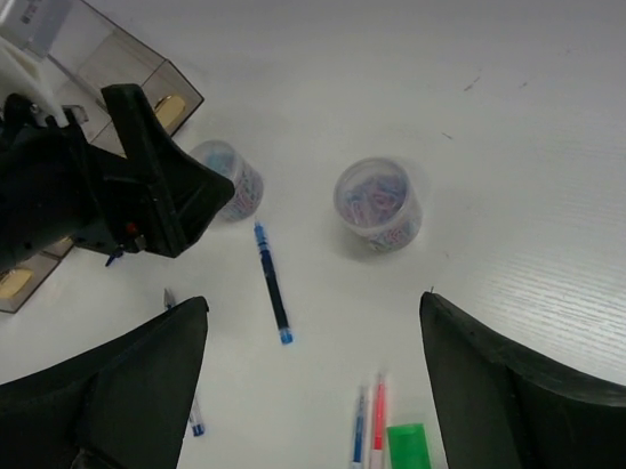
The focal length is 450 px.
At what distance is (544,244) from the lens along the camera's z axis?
326mm

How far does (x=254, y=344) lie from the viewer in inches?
15.00

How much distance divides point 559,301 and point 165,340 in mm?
288

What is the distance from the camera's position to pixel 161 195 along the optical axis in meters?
0.26

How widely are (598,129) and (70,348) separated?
51.4 cm

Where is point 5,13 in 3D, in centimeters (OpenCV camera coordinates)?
(-13.6, -9.8, 20.6)

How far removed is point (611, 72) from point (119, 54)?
478mm

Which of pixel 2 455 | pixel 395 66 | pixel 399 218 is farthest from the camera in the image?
pixel 395 66

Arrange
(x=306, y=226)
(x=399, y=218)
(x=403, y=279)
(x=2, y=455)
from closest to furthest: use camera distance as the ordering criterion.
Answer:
(x=2, y=455) < (x=399, y=218) < (x=403, y=279) < (x=306, y=226)

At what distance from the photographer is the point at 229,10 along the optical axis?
0.55 metres

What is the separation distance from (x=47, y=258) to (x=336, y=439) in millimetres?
359

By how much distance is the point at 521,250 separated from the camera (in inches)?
13.00

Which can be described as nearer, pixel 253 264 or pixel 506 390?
pixel 506 390

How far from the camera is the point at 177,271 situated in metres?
0.44

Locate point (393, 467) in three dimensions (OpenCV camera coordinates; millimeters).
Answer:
(55, 159, 300)

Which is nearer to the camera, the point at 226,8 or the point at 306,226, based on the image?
the point at 306,226

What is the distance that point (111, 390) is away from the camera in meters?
0.09

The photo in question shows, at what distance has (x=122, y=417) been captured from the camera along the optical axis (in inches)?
3.53

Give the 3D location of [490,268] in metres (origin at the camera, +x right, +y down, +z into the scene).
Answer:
(0.133, 0.026, 0.333)

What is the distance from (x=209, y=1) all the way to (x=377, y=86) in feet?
0.91

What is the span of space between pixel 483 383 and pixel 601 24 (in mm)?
409

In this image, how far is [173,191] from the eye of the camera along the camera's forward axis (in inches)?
10.68

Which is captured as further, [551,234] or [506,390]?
[551,234]
